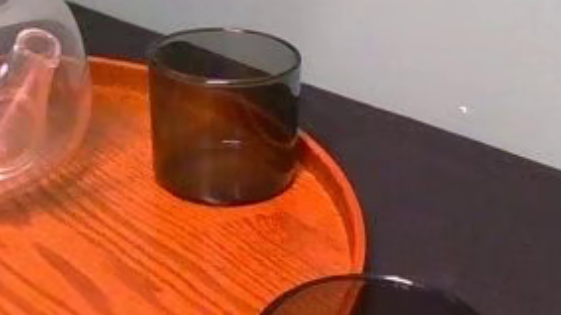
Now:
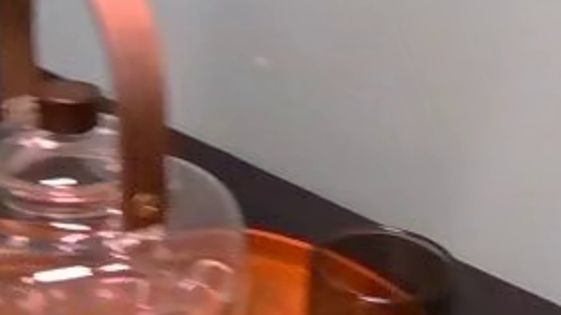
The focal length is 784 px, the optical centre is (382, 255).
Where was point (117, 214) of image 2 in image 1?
out of view
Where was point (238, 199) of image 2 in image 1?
[86, 41]
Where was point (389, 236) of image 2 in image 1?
[231, 35]
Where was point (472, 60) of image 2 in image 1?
out of view
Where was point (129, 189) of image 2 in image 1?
out of view
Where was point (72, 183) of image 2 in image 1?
out of view
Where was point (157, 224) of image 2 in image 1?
out of view
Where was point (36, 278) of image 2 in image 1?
out of view
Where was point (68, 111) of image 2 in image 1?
out of view
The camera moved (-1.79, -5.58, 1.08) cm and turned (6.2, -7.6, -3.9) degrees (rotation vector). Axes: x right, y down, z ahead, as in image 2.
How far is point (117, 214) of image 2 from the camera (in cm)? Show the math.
Same point in image 1: out of view, so can't triangulate
Depth by eye: about 29.7 cm
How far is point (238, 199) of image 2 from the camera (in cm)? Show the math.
Same point in image 1: (86, 41)
Lens distortion: small
Without the rotation = (86, 41) rotated by (-6.2, 7.6, 3.9) degrees = (217, 121)
Disparity in y = 121 - 199 = -78 px
Pixels from centre = 121 - 255 = -134 px
Depth = (focal length * move down - pixels from centre * move ahead) / disparity = (784 * (-5.58) - (-134) * 1.08) / (-78) = (-4374.72 - (-144.72)) / (-78) = -4230 / (-78) = 54.2 cm
